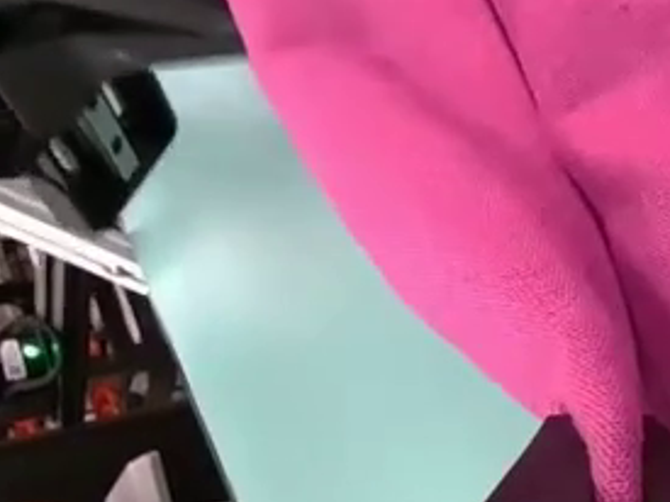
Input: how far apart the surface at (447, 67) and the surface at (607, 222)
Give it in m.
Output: 0.050 m
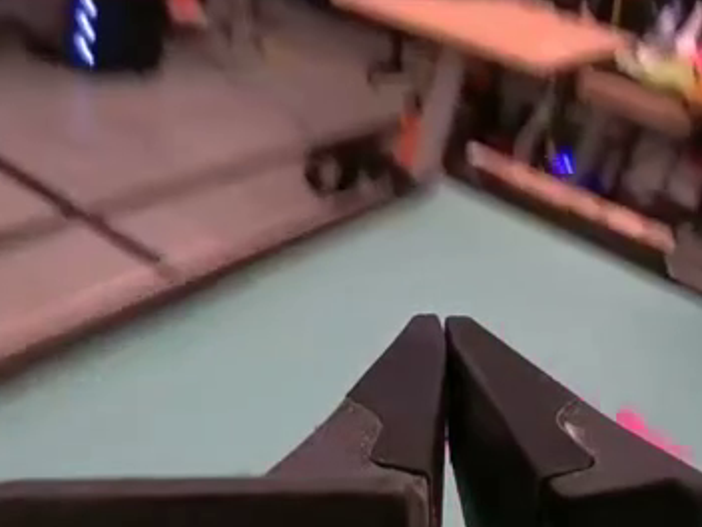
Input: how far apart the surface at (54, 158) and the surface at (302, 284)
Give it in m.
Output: 2.078 m
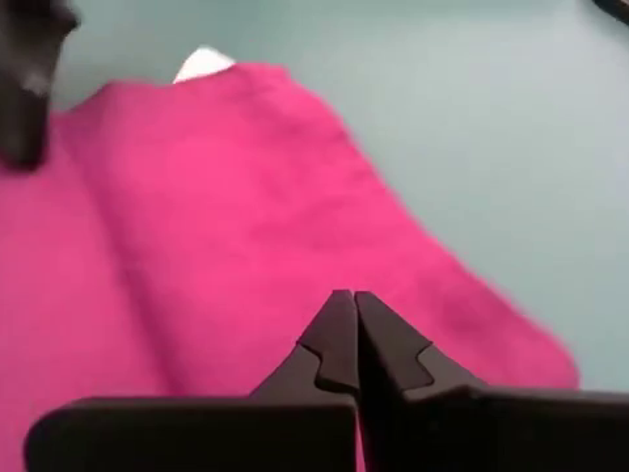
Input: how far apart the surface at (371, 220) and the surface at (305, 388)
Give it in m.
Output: 0.153 m
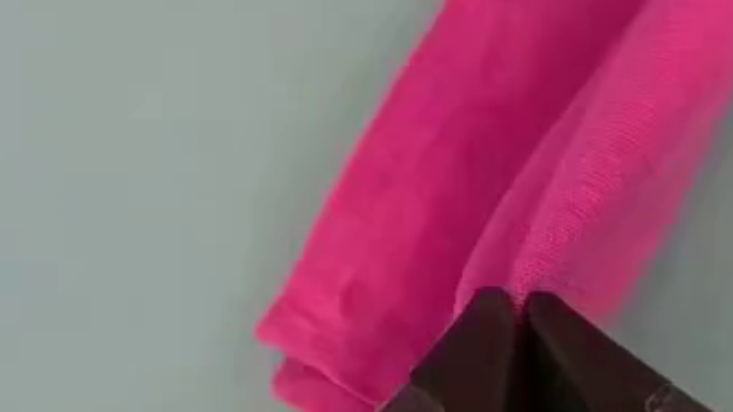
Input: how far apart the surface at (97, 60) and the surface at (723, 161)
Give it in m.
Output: 0.160 m
